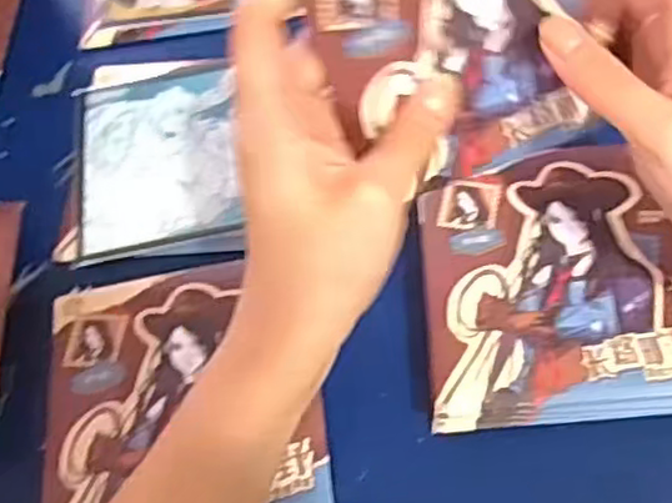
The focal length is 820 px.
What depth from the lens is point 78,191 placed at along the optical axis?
42.9 cm

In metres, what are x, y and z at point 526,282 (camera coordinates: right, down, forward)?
(0.081, 0.013, 0.341)

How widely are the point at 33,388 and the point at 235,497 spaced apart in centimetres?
13.5

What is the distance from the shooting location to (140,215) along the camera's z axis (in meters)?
0.418

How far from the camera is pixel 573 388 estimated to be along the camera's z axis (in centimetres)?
31.9

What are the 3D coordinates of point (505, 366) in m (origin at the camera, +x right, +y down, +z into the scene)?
(0.069, 0.046, 0.327)

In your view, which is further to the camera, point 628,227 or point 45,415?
point 45,415

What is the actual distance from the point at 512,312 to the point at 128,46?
281 mm

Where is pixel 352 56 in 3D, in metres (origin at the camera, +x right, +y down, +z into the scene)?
(0.007, -0.071, 0.295)

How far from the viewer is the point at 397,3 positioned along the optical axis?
0.285 meters

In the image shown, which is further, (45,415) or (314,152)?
(45,415)

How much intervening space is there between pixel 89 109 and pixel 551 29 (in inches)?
10.54

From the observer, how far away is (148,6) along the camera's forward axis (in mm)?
481

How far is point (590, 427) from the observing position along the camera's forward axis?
336 millimetres

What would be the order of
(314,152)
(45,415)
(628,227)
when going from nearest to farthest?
(314,152), (628,227), (45,415)

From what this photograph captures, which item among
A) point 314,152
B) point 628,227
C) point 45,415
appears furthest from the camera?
point 45,415

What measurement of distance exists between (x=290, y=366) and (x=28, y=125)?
9.92 inches

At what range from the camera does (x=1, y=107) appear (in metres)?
0.467

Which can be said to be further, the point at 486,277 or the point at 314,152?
the point at 486,277

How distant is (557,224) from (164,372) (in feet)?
0.606

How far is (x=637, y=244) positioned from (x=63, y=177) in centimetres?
28.5

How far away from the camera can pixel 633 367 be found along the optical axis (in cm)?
31.8

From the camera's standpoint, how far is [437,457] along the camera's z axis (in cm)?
34.4
